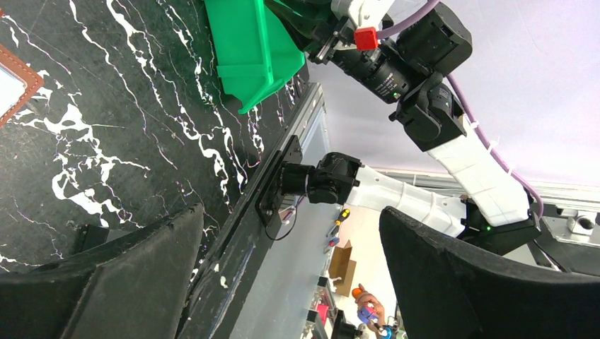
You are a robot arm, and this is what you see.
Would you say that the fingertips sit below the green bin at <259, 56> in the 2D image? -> Yes.
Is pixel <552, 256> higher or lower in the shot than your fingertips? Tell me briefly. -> In the shot, pixel <552, 256> appears lower than the fingertips.
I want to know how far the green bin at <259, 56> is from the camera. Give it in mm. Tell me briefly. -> The camera is 366 millimeters from the green bin at <259, 56>.
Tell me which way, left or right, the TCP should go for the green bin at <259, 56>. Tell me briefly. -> Should be left.
